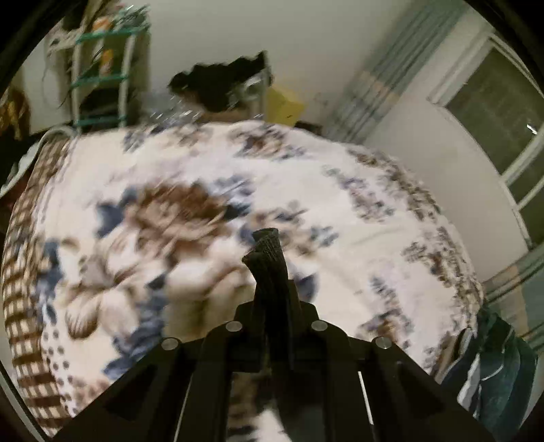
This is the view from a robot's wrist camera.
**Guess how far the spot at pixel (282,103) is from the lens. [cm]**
108.3 centimetres

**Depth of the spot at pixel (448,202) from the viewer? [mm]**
1087 millimetres

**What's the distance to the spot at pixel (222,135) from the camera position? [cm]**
48.6 centimetres

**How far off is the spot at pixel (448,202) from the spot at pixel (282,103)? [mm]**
1291 millimetres

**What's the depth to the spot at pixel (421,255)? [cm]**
57.2 centimetres

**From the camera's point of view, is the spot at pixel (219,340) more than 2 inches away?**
yes

